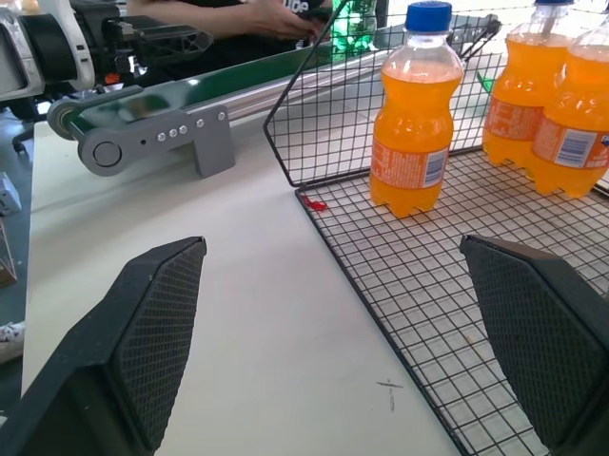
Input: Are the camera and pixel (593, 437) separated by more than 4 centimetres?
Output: Yes
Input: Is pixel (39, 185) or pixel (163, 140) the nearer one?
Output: Pixel (163, 140)
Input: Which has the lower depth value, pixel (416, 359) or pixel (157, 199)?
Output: Pixel (416, 359)
